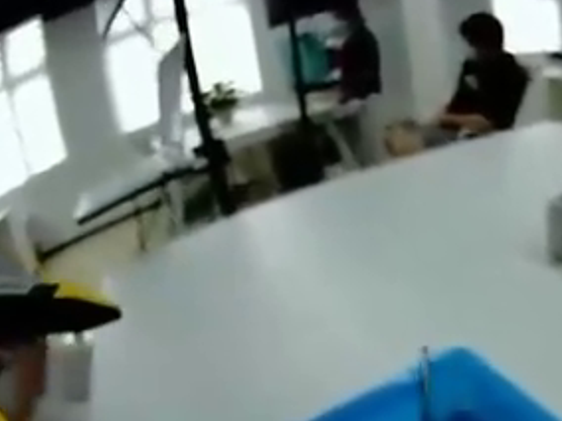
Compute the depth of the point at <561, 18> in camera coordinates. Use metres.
The range from the camera to the point at <561, 18> is 4.280 metres.

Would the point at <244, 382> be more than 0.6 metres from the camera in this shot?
Nope.

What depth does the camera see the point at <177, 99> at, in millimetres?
The range from the camera to the point at <177, 99> is 839 millimetres.

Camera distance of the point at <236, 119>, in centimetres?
The camera is separated from the point at <236, 119> by 289.4 centimetres.

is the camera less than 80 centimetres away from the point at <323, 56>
Nope.

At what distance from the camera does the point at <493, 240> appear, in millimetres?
The depth of the point at <493, 240> is 450 millimetres.

